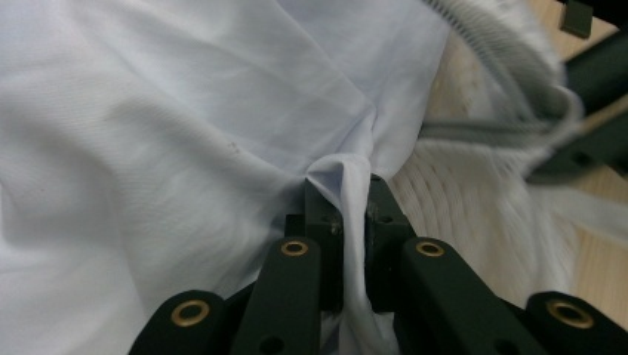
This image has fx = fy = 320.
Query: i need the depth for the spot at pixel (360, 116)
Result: 14 centimetres
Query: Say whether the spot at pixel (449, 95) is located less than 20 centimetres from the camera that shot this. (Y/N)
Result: Y
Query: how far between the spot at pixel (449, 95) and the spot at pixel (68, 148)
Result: 16 centimetres
